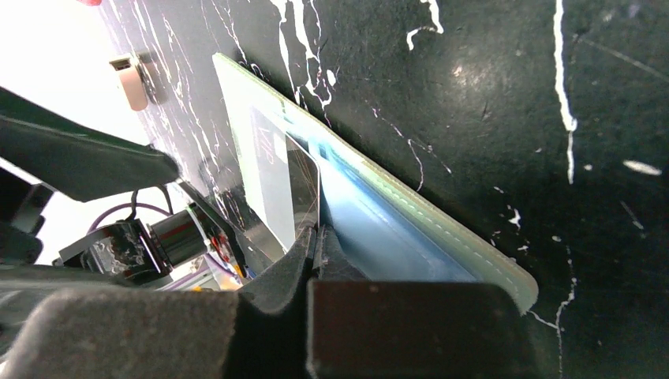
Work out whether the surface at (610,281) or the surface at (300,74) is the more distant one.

the surface at (300,74)

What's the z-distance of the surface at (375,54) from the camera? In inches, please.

3.4 in

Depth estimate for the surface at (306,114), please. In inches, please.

4.8 in

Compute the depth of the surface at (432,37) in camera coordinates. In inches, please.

2.9 in

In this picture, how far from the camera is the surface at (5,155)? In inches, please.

5.8 in

